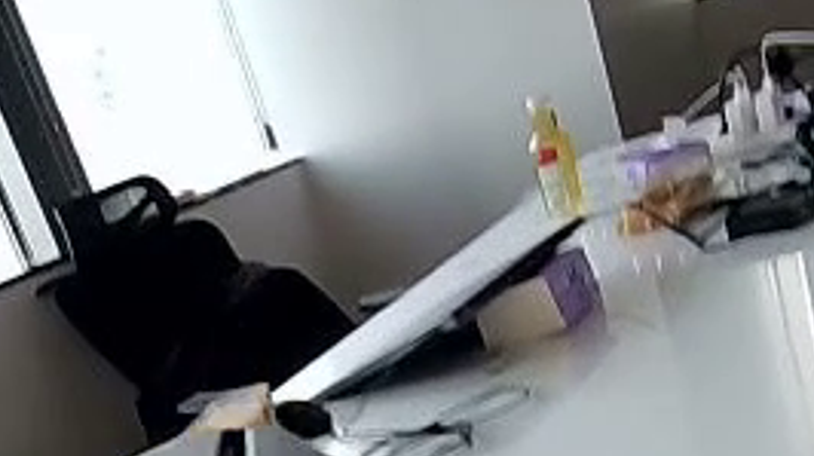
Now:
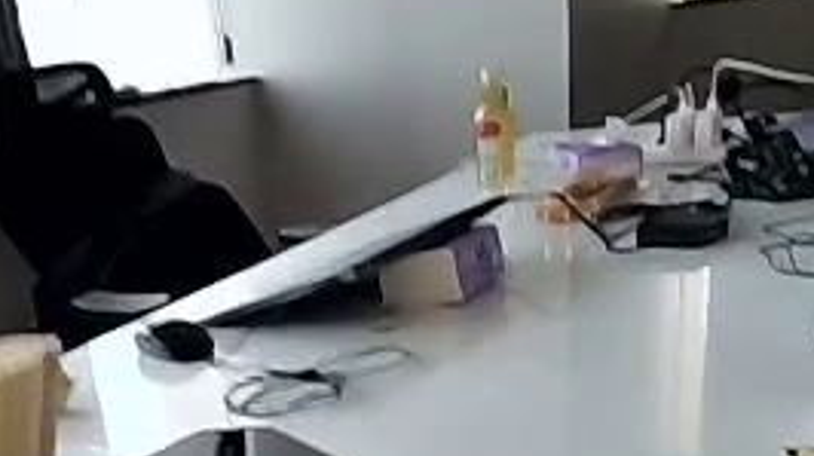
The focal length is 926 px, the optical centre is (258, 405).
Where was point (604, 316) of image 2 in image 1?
[710, 317]
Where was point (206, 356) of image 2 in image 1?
[327, 430]
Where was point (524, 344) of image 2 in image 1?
[639, 356]
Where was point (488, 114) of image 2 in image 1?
[542, 142]
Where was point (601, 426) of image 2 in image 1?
[742, 423]
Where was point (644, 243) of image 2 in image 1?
[736, 235]
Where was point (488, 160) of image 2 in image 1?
[552, 188]
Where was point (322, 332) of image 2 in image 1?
[435, 385]
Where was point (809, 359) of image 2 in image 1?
out of view
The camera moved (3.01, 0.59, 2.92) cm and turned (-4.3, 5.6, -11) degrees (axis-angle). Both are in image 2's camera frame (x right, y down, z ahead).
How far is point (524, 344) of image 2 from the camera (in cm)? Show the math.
Same point in image 1: (639, 356)
Lens distortion: small
Without the rotation = (639, 356) rotated by (4.3, -5.6, 11) degrees = (547, 352)
Parallax in x = 547 - 524 = 23 px
Pixels from centre = 547 - 258 = 289 px
Depth = (focal length · move right - pixels from centre · move ahead) / parallax = (926 · 3.01 - 289 · 2.92) / 23 = (2787.26 - 843.88) / 23 = 1943.38 / 23 = 84.5 cm
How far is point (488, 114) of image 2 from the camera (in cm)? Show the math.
Same point in image 1: (542, 142)
Lens distortion: small
Without the rotation = (542, 142) rotated by (4.3, -5.6, 11) degrees = (502, 125)
Parallax in x = 502 - 488 = 14 px
Pixels from centre = 502 - 258 = 244 px
Depth = (focal length · move right - pixels from centre · move ahead) / parallax = (926 · 3.01 - 244 · 2.92) / 14 = (2787.26 - 712.48) / 14 = 2074.78 / 14 = 148.2 cm
